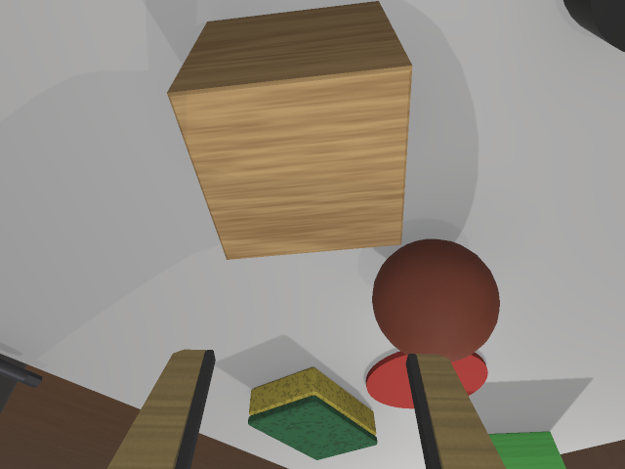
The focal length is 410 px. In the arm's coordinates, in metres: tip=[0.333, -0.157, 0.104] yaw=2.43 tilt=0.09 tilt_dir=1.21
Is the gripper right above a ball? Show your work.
Ball: pixel (436, 299)
Going straight down, the gripper lands at: (309, 252)
Gap right in the picture ≈ 0.052 m
Gap up in the picture ≈ -0.039 m
Picture right, in the arm's axes = (cos(yaw), sin(yaw)) = (cos(2.43), sin(2.43)) = (-0.757, 0.653)
Picture up, in the arm's axes = (-sin(yaw), cos(yaw)) = (-0.653, -0.757)
Move = gap right · picture right + gap up · picture up = 0.052 · (-0.757, 0.653) + (-0.039) · (-0.653, -0.757) = (-0.014, 0.063) m
Goal = tip + move = (0.333, -0.157) + (-0.014, 0.063) = (0.319, -0.094) m
Length of the move = √((-0.014)² + 0.063²) = 0.065 m
Lined up (within 0.02 m)? 0.065 ≥ 0.02, so no
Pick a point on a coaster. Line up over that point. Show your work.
Coaster: pixel (395, 380)
Going straight down, the gripper lands at: (309, 252)
Gap right in the picture ≈ 0.064 m
Gap up in the picture ≈ -0.186 m
Picture right, in the arm's axes = (cos(yaw), sin(yaw)) = (cos(2.43), sin(2.43)) = (-0.757, 0.653)
Picture up, in the arm's axes = (-sin(yaw), cos(yaw)) = (-0.653, -0.757)
Move = gap right · picture right + gap up · picture up = 0.064 · (-0.757, 0.653) + (-0.186) · (-0.653, -0.757) = (0.073, 0.183) m
Goal = tip + move = (0.333, -0.157) + (0.073, 0.183) = (0.406, 0.026) m
Length of the move = √(0.073² + 0.183²) = 0.197 m
Lined up before the move (within 0.02 m)? 0.197 ≥ 0.02, so no
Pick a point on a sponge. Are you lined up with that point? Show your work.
Sponge: pixel (312, 415)
Going straight down, the gripper lands at: (309, 252)
Gap right in the picture ≈ 0.004 m
Gap up in the picture ≈ -0.190 m
Picture right, in the arm's axes = (cos(yaw), sin(yaw)) = (cos(2.43), sin(2.43)) = (-0.757, 0.653)
Picture up, in the arm's axes = (-sin(yaw), cos(yaw)) = (-0.653, -0.757)
Move = gap right · picture right + gap up · picture up = 0.004 · (-0.757, 0.653) + (-0.190) · (-0.653, -0.757) = (0.121, 0.146) m
Goal = tip + move = (0.333, -0.157) + (0.121, 0.146) = (0.454, -0.011) m
Length of the move = √(0.121² + 0.146²) = 0.190 m
Lined up (within 0.02 m)? 0.190 ≥ 0.02, so no
